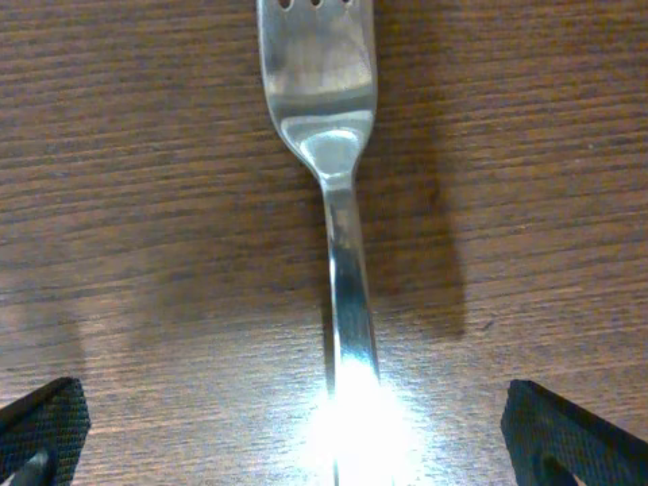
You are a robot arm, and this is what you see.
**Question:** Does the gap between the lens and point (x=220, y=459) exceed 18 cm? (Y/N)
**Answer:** N

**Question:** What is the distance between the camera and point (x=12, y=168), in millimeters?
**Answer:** Its depth is about 93 mm.

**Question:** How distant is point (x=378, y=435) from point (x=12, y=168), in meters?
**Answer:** Estimated: 0.110 m.

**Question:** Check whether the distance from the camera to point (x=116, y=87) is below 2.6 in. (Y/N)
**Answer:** N

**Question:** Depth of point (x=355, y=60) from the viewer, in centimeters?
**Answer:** Close to 9.6 cm.

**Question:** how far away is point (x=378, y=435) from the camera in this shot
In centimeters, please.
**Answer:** Point (x=378, y=435) sits about 11.4 cm away.

